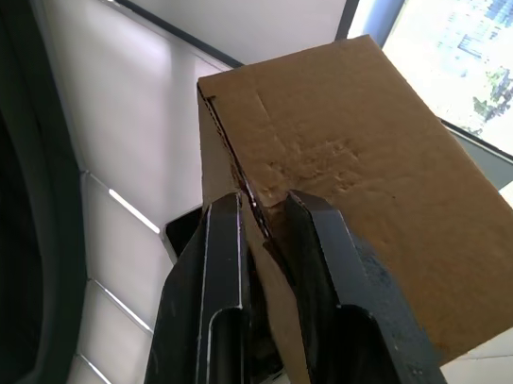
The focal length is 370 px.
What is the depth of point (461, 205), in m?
0.108
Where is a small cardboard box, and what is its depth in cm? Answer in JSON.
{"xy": [326, 123], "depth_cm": 12.1}
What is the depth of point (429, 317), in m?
0.094
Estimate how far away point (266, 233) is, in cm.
10.3
